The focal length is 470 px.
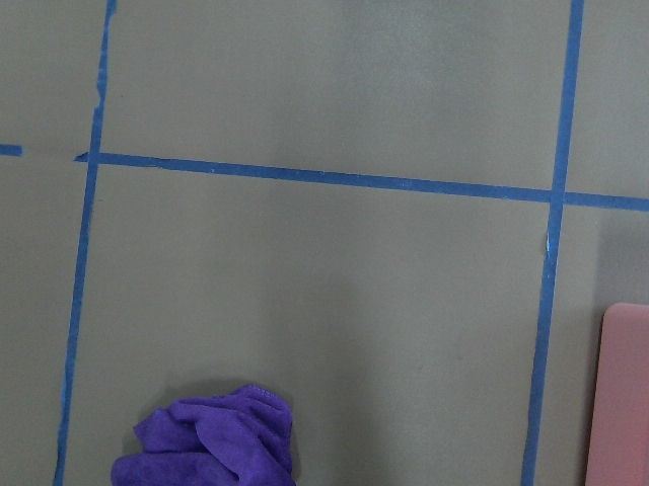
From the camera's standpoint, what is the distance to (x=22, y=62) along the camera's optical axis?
434 millimetres

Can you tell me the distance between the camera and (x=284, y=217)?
403 millimetres

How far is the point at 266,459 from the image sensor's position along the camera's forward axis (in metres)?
0.352

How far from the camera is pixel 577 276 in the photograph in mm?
376

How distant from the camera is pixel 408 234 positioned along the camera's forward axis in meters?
0.391

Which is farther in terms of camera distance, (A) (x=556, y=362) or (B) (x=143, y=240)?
(B) (x=143, y=240)

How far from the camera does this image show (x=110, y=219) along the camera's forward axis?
1.381 feet

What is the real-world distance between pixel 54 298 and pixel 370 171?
307mm

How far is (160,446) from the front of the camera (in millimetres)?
383

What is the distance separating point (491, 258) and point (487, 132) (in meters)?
0.104

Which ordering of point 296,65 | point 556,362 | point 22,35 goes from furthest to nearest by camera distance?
point 22,35, point 296,65, point 556,362

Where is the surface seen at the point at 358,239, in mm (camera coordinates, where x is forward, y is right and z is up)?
(396, 28, 2)

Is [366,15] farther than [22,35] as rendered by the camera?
No

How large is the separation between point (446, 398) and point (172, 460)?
22.9 cm

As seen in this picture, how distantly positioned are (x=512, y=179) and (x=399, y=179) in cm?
9.2

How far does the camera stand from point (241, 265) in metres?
0.407

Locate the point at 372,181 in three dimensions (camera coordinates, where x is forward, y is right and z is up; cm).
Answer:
(39.5, 4.0, 5.0)

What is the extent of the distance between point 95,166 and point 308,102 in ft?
0.659

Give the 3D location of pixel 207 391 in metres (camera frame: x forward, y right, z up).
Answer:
(0.409, -0.103, -0.131)

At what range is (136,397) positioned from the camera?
1.363ft

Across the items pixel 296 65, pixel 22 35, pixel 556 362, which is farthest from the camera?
pixel 22 35
